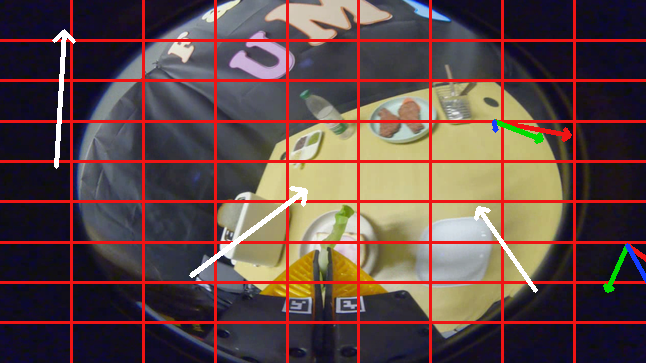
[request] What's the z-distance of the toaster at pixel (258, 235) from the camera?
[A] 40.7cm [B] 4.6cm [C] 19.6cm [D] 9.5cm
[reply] A
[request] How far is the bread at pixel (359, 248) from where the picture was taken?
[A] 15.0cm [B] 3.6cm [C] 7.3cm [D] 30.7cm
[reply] D
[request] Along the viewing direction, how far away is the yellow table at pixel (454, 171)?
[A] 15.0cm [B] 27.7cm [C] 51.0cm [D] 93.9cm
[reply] B
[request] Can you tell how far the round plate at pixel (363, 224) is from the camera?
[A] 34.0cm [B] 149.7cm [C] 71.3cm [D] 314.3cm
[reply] A
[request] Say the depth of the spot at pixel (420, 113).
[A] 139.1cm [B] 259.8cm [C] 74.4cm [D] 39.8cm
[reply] D
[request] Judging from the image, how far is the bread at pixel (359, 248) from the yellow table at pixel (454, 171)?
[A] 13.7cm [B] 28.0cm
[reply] B
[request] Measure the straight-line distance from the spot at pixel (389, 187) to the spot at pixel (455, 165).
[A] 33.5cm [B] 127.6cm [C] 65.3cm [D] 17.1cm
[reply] D
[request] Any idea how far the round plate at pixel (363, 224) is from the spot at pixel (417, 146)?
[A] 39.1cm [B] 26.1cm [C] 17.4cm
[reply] B
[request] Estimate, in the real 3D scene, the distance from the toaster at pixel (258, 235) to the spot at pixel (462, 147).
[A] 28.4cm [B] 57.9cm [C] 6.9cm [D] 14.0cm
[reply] B
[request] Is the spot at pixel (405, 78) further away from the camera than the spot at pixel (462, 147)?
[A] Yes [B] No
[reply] A
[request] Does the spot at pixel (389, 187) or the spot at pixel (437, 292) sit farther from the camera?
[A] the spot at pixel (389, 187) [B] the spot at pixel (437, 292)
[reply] A
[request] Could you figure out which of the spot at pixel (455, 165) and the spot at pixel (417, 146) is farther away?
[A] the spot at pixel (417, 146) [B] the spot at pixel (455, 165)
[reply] A
